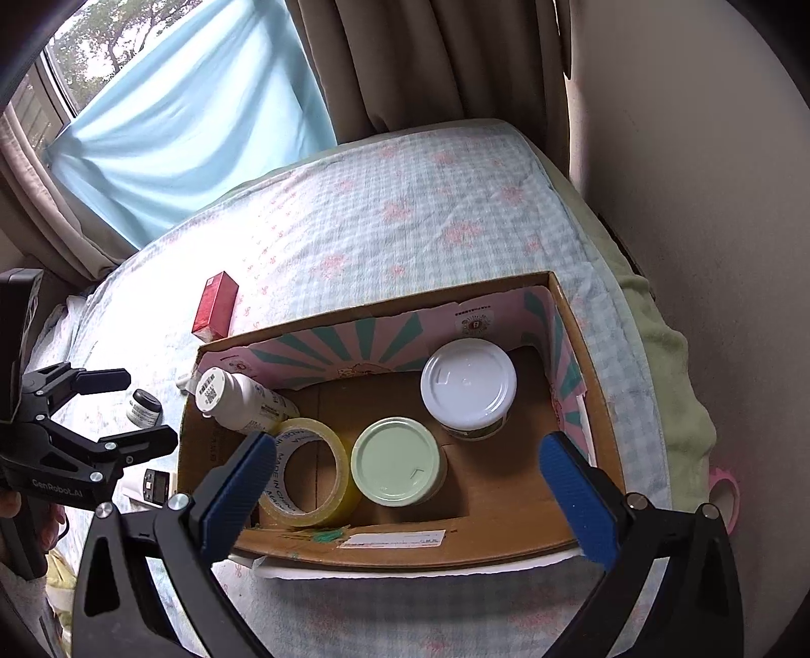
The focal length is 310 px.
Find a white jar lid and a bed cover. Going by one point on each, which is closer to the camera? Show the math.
White jar lid: pixel (469, 380), depth ≈ 21.5 cm
Bed cover: pixel (152, 304), depth ≈ 51.3 cm
Comparison: 21.5 < 51.3
Answer: white jar lid
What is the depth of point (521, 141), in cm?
43.9
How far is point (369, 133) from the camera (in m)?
0.639
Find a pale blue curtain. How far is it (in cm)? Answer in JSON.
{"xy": [193, 132], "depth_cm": 64.1}
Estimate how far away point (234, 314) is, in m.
0.410
